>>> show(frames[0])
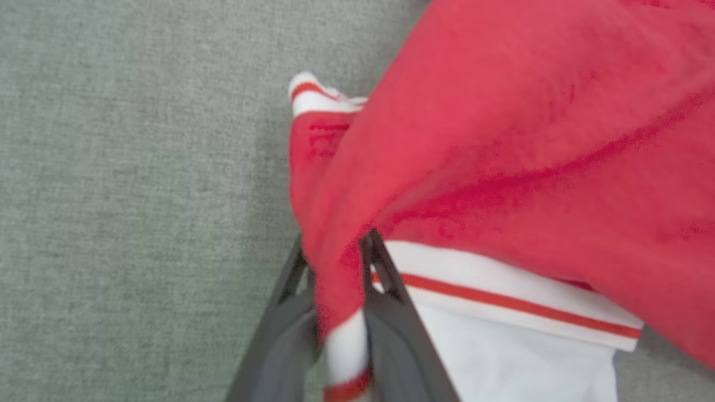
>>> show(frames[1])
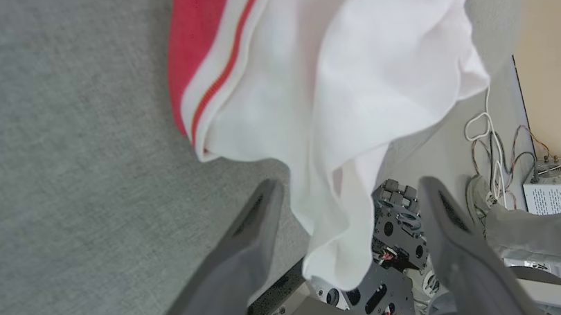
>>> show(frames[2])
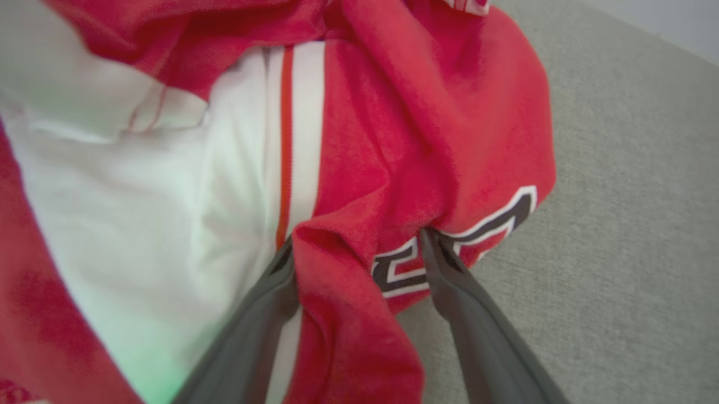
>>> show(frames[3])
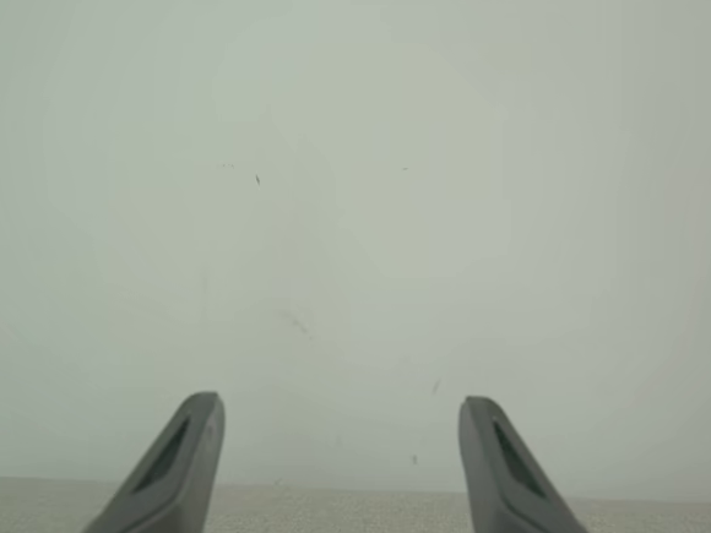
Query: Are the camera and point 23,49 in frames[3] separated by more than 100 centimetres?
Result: No.
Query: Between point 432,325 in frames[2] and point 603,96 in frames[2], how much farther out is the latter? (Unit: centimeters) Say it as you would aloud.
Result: Five centimetres.
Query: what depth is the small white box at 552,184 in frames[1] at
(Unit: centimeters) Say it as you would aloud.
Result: One hundred two centimetres.
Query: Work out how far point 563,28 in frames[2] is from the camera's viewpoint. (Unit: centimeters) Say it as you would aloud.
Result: Eighteen centimetres.
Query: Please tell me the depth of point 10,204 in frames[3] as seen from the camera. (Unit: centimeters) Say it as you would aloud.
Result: Seventy-five centimetres.
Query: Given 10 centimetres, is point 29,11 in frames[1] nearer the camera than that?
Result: No.
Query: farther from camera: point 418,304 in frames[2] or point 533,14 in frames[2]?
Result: Point 533,14 in frames[2].
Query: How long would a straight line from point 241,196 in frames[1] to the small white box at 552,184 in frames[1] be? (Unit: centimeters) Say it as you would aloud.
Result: One hundred twenty-eight centimetres.
